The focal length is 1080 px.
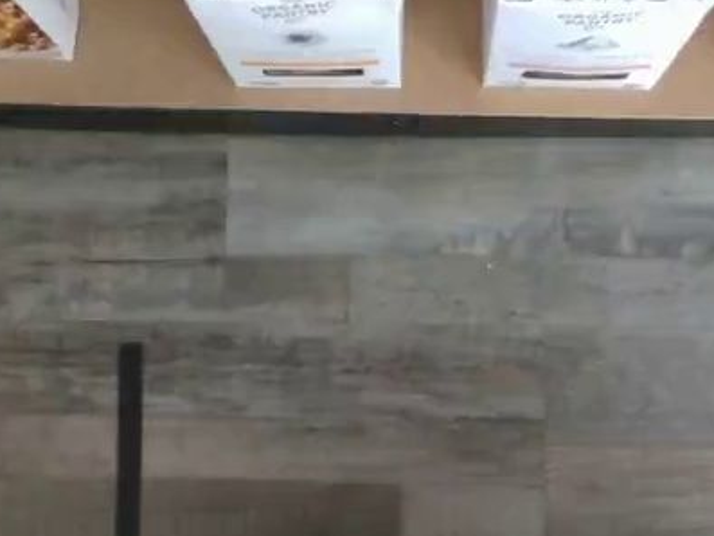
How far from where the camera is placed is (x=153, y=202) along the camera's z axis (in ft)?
2.808

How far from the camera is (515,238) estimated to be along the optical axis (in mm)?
833

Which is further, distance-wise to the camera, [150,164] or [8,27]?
[150,164]

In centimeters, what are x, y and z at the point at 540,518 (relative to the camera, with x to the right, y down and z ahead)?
(13.6, 18.6, 80.3)

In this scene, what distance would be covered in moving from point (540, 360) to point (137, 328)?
0.311 meters

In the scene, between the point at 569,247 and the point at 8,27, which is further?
the point at 569,247

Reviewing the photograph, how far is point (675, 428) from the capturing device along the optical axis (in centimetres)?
80.6

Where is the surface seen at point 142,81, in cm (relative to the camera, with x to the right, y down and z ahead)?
(-15.6, -13.5, 79.3)

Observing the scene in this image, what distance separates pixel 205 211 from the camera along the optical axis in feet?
2.796

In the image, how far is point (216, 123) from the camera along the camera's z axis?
0.833 metres

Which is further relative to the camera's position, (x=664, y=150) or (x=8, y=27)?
(x=664, y=150)

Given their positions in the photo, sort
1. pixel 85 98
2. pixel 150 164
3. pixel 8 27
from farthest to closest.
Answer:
pixel 150 164 > pixel 85 98 > pixel 8 27

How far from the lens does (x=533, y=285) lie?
82.7 centimetres

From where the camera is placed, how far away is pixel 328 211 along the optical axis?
33.33 inches

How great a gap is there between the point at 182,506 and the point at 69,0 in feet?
1.245

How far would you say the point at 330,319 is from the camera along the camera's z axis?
834 millimetres

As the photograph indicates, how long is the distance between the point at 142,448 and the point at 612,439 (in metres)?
0.355

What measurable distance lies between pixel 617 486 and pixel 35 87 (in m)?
0.518

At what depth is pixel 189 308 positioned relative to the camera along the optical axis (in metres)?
0.842

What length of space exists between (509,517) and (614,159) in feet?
0.933

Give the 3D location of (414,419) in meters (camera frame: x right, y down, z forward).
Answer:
(0.044, 0.115, 0.820)

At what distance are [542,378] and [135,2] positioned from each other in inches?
16.17

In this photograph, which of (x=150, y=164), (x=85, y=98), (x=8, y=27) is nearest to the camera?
(x=8, y=27)
